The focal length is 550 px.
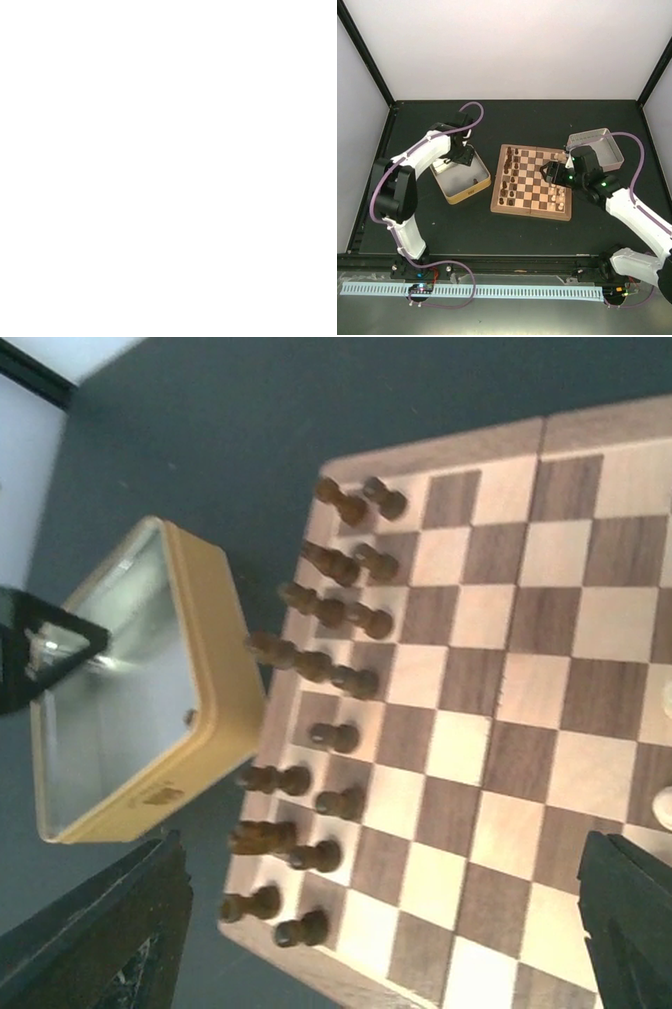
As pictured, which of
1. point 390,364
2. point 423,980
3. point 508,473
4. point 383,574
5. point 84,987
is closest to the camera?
point 84,987

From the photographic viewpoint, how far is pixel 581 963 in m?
0.194

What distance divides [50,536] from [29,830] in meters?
0.336

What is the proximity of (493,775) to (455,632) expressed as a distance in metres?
0.069

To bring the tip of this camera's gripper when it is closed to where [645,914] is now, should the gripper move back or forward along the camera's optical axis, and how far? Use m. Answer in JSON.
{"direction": "back", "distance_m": 0.026}

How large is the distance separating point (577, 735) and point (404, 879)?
101 mm

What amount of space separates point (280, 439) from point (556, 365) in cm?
20.9

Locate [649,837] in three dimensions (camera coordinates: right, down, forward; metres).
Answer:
(0.113, 0.059, 0.189)

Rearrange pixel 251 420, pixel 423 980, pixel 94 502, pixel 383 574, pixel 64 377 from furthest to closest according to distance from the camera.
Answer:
pixel 64 377 → pixel 94 502 → pixel 251 420 → pixel 383 574 → pixel 423 980

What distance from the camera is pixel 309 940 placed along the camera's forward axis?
0.851 feet

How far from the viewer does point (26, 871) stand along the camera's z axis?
51.6 centimetres

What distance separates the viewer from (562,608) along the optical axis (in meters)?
0.227

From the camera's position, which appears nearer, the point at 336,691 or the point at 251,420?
the point at 336,691

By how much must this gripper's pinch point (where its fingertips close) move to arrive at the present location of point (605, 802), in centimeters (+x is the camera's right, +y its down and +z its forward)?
(9.4, 1.5, 10.5)

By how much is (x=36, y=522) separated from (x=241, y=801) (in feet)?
1.970

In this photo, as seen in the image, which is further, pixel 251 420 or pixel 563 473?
pixel 251 420

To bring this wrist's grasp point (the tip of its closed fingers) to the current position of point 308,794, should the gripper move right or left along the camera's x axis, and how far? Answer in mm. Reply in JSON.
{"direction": "left", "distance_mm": 23}

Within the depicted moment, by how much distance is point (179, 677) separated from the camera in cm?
43.1

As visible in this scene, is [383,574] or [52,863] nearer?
[383,574]

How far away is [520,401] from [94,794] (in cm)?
40.7

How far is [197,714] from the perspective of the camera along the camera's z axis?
1.049ft

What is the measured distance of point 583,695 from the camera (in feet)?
0.702

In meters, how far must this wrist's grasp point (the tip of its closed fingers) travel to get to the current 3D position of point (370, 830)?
0.174

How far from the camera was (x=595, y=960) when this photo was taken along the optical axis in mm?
85

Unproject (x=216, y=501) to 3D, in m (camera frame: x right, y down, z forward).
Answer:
(-0.097, -0.141, 0.455)

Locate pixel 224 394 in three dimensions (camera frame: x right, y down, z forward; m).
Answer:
(-0.097, -0.244, 0.485)

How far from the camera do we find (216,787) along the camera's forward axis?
1.234 feet
